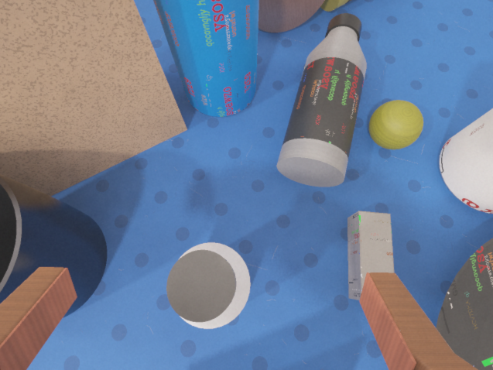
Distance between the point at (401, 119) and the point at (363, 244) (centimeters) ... 9.9
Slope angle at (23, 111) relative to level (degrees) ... 90
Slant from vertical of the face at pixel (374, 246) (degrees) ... 90
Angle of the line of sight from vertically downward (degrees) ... 18
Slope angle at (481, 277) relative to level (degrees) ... 22
